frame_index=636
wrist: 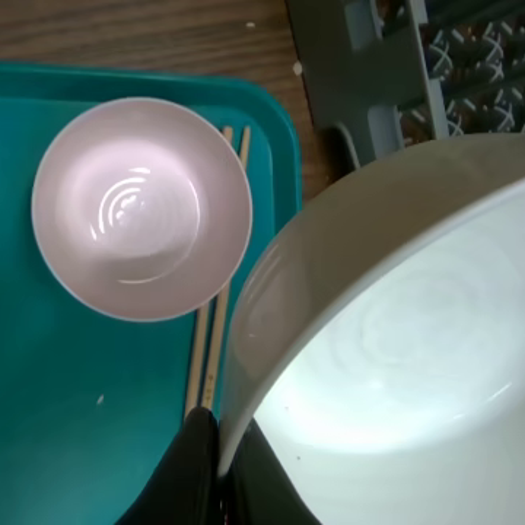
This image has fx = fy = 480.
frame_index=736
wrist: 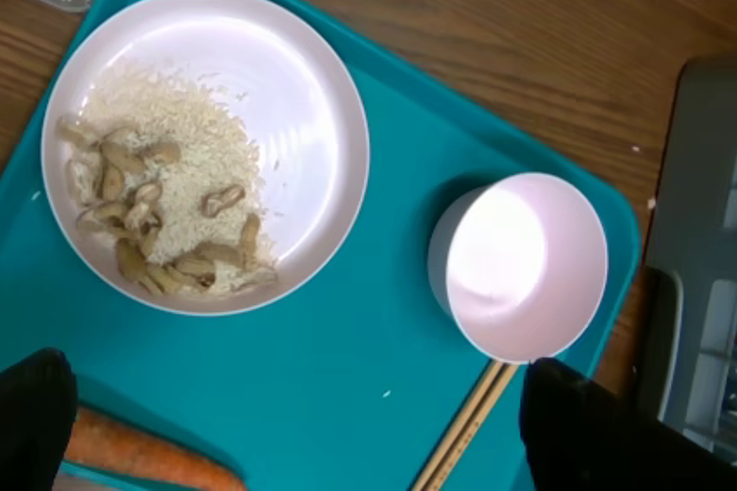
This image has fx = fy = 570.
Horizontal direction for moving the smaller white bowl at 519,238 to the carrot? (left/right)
left
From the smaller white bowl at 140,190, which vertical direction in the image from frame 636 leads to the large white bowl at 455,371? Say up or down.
down
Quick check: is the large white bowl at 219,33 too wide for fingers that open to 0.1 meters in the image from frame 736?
yes
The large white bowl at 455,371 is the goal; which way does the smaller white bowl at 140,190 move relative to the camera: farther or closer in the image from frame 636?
closer
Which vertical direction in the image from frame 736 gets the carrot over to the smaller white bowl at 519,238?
up
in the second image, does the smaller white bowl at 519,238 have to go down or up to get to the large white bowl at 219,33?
up
